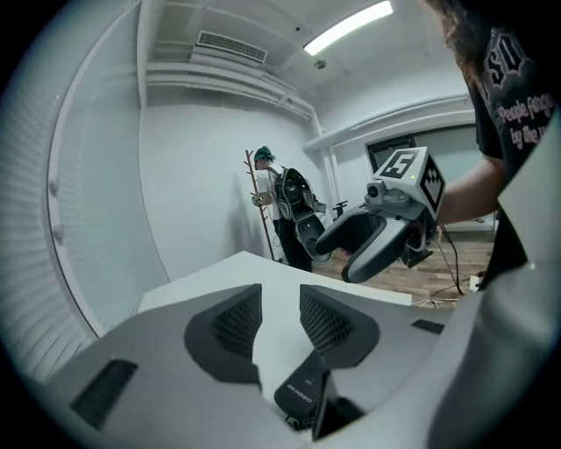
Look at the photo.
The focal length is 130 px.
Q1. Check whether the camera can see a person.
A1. Yes.

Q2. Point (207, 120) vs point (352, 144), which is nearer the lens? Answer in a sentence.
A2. Pretty sure it's point (207, 120).

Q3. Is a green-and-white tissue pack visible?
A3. No.

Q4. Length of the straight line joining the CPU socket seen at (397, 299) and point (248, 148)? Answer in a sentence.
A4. I'd need a view that shows the CPU socket, and this one doesn't.

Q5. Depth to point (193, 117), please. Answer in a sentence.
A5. It's about 1.36 meters away.

